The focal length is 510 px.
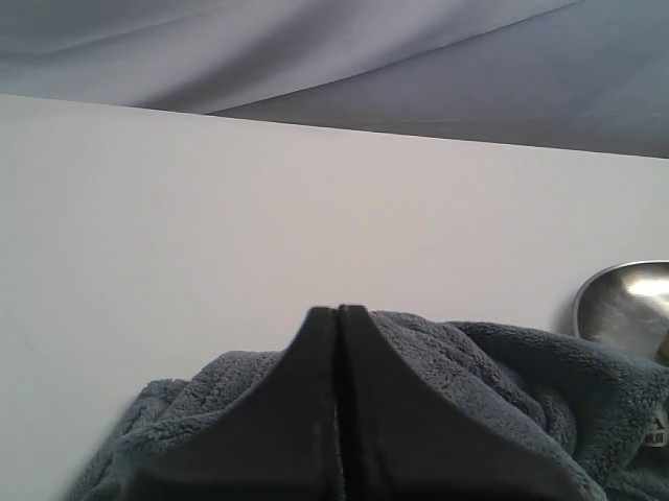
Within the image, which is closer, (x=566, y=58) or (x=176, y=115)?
(x=176, y=115)

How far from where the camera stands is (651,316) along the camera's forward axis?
1.294ft

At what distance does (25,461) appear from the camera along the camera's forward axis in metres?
0.28

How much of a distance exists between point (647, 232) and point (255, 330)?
39.3cm

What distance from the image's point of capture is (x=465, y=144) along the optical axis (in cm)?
66.8

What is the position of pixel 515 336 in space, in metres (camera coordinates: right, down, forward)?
(0.109, 0.065, 0.307)

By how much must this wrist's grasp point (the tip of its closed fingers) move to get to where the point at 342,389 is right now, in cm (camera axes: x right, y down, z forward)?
(0.0, -0.1, -2.1)

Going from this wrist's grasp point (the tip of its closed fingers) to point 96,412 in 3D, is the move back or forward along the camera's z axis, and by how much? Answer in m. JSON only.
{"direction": "forward", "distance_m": 0.187}

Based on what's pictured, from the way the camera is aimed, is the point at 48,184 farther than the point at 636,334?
Yes

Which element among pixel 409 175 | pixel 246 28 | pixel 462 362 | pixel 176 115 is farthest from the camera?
pixel 246 28

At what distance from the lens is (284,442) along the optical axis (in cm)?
6.2

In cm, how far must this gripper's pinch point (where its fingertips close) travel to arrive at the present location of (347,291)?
28.8

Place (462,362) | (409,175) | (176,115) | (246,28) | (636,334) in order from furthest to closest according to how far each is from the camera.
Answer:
(246,28) → (176,115) → (409,175) → (636,334) → (462,362)

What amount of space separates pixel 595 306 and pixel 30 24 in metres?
1.13

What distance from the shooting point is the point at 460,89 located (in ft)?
3.62

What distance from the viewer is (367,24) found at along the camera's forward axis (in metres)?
1.03

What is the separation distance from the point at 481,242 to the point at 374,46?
27.42 inches

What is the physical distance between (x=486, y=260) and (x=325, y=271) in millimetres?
143

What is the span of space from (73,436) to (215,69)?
908mm

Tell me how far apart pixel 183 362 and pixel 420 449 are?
30.7 centimetres

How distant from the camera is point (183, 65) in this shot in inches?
42.29

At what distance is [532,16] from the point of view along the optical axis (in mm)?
1019

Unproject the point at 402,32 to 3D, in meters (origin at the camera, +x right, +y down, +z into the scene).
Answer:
(0.141, -0.391, 1.040)

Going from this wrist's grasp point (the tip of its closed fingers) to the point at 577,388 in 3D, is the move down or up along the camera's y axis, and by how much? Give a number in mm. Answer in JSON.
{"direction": "down", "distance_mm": 53}

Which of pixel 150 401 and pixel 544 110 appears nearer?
pixel 150 401

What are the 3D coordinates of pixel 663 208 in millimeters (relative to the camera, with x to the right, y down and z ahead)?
(349, -20, 549)

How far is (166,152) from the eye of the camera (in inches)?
23.36
